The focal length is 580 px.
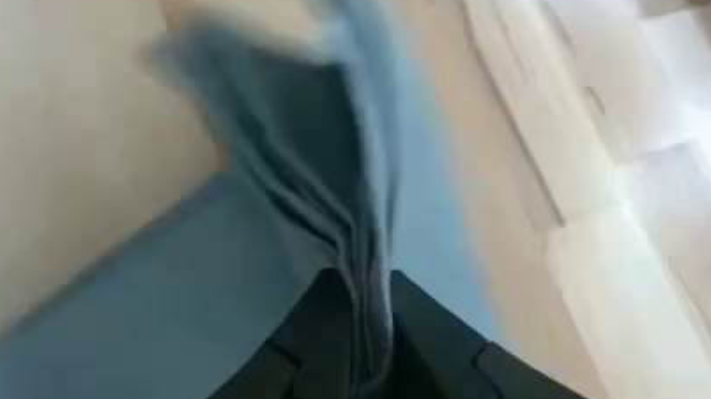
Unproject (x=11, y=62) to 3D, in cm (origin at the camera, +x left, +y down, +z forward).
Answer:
(11.2, -4.5, 18.0)

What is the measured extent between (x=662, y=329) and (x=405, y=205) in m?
0.106

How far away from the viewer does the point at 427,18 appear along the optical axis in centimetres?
22.3

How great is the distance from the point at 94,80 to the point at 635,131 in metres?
0.203

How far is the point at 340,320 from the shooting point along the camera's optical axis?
8.2 cm

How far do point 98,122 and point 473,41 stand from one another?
5.53 inches

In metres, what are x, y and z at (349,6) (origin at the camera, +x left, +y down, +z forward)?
(0.003, -0.072, 0.216)

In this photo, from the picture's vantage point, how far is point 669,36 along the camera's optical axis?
25.0cm

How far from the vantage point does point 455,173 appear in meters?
0.210

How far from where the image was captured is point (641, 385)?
207mm

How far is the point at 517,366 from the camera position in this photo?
7.0 cm

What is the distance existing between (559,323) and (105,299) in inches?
5.98

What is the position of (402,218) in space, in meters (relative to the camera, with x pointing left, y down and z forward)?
(-0.016, 0.006, 0.198)

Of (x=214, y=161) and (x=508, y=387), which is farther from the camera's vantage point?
(x=214, y=161)

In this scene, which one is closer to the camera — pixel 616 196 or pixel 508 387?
pixel 508 387

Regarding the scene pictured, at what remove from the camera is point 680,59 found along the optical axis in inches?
9.78

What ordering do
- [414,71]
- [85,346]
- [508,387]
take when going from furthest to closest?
[414,71], [85,346], [508,387]

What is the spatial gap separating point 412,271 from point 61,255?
0.111m

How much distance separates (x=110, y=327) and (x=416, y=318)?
4.60 inches

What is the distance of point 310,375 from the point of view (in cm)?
6.6

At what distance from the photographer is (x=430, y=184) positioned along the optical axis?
0.205 meters

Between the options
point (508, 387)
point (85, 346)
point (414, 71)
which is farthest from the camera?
point (414, 71)

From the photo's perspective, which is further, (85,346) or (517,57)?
(517,57)
